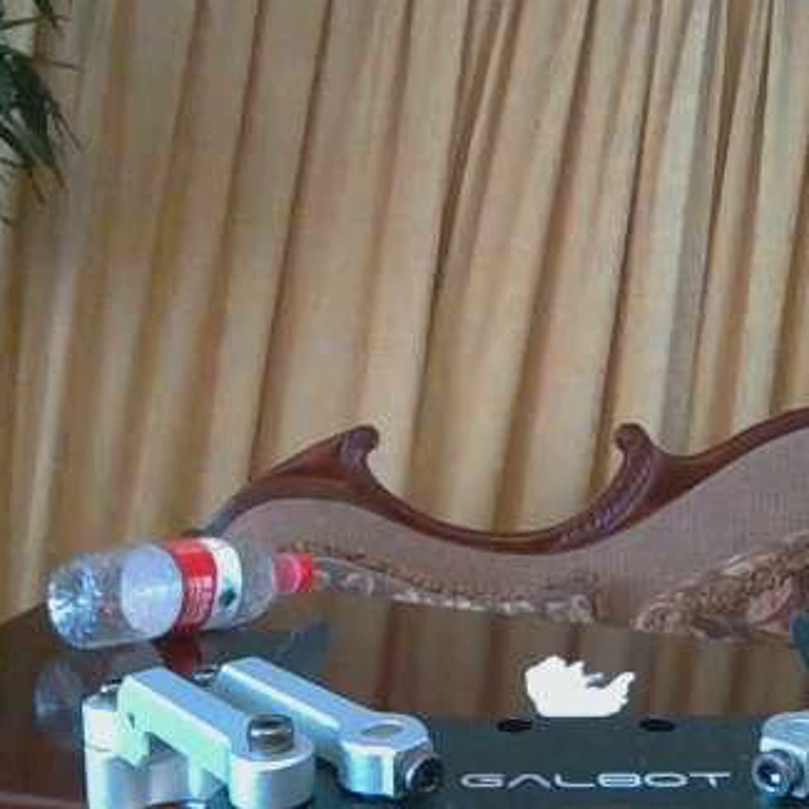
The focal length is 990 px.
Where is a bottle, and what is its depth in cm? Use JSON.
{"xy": [187, 586], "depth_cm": 65.4}
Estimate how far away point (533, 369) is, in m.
2.601
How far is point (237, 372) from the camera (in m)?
2.523
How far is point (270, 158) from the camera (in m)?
2.523
